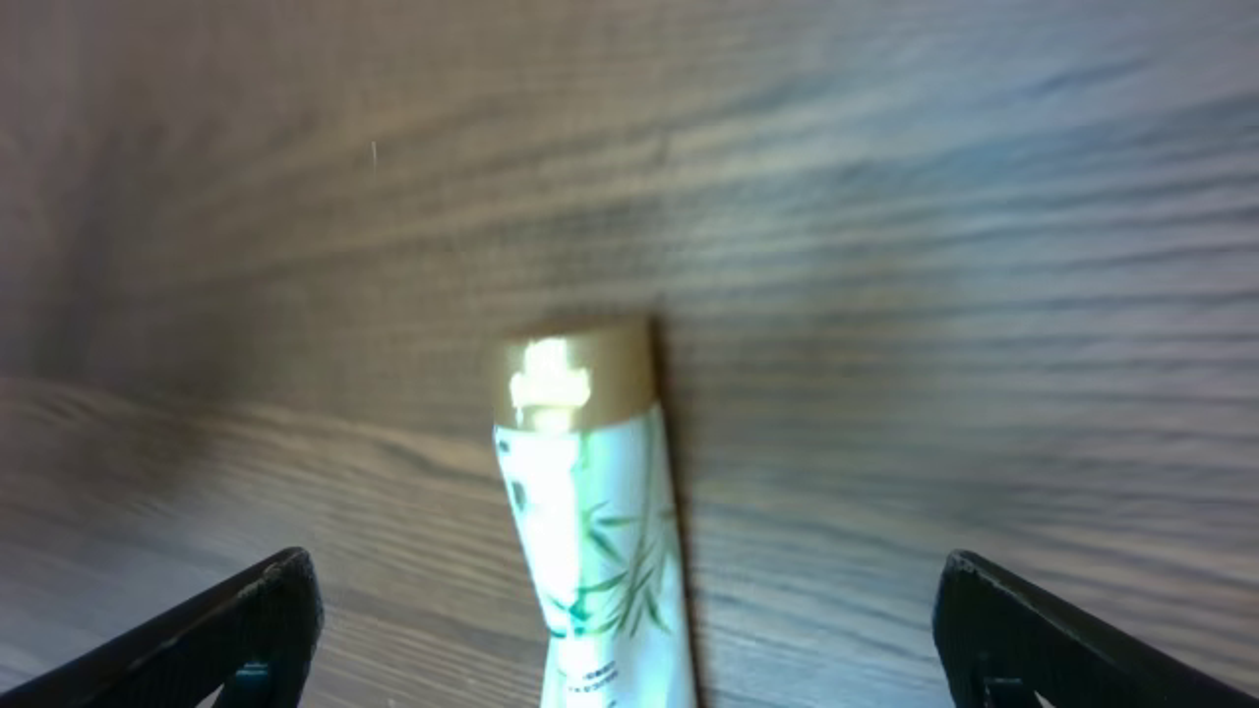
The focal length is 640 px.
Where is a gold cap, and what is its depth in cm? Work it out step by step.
Location: (571, 372)
Edge pixels: (493, 386), (652, 368)
Apparent size = √((652 − 493)² + (386 − 368)²) = 160 px
Physical size ≈ 4.5 cm
Distance = focal length × physical size / apparent size = 640 × 4.5 / 160 = 18.0 cm
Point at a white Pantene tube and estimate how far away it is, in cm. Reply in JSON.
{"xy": [579, 423], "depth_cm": 17.2}
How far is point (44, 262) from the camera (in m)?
0.313
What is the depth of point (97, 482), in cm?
31.9
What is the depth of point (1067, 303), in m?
0.166
